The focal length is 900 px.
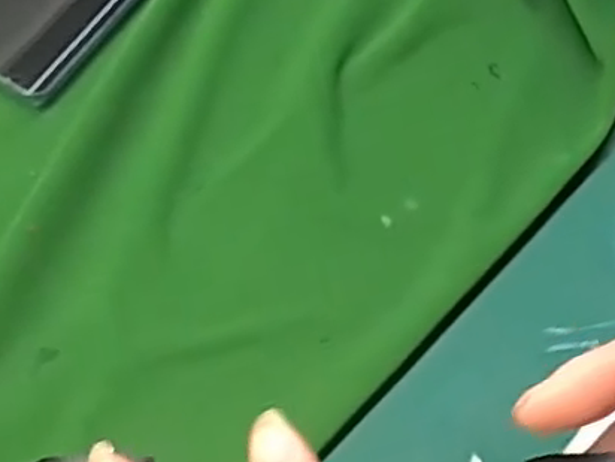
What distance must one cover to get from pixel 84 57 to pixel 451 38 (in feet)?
0.508

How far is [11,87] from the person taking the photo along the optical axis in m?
0.384

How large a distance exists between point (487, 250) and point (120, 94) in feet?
0.536

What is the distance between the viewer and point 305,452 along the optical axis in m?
0.193

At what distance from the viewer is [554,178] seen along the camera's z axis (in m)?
0.341

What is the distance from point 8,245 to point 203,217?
0.073 metres

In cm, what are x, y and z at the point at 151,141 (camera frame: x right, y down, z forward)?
(-6.2, -3.6, 36.8)

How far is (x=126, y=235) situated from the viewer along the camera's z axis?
35.3 centimetres

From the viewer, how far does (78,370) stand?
33.5 cm

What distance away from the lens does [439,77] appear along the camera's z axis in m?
0.368

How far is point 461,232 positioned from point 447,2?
106mm

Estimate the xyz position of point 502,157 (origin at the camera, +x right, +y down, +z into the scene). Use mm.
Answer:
(77, -29, 350)

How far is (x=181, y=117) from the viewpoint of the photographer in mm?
372

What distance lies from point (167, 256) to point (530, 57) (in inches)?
6.55

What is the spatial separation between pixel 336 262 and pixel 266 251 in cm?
2.7

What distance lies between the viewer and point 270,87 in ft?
1.224

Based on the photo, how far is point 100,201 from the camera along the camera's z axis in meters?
0.358

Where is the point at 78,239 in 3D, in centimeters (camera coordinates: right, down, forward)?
(-8.6, 0.3, 35.2)
